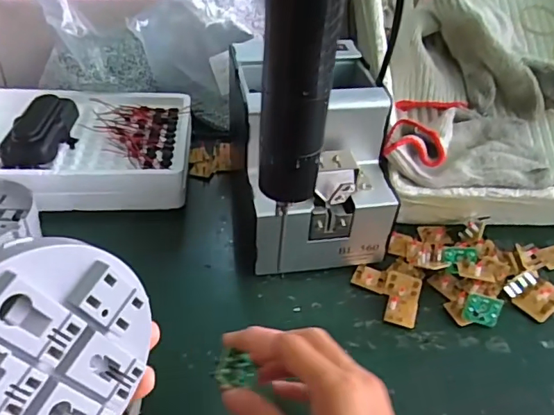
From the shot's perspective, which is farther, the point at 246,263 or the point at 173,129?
the point at 173,129

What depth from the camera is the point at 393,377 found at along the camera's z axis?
0.388m

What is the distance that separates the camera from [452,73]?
55.9 cm

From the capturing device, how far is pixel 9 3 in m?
0.612

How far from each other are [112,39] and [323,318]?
15.82 inches

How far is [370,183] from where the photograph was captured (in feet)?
1.431

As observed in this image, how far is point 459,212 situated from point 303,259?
16.8cm

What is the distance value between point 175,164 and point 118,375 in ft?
1.010

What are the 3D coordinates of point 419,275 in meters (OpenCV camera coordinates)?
(0.129, 0.062, 0.457)

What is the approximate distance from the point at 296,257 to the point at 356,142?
117 millimetres

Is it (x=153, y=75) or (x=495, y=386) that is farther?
(x=153, y=75)

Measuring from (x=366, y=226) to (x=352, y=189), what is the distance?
0.041 metres

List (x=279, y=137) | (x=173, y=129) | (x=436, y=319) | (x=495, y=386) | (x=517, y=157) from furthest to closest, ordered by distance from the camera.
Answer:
(x=173, y=129), (x=517, y=157), (x=436, y=319), (x=495, y=386), (x=279, y=137)

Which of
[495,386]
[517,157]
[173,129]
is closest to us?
[495,386]

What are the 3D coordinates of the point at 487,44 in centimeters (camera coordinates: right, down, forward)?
(21.9, -17.1, 52.8)

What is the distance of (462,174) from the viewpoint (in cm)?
46.3

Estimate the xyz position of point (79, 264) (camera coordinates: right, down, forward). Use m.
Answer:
(-0.083, 0.024, 0.213)

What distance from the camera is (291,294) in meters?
0.448

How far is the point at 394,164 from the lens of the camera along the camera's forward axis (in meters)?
0.462

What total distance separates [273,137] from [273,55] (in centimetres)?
4.2

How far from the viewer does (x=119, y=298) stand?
22.1 centimetres

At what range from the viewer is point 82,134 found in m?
0.543

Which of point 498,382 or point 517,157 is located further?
point 517,157
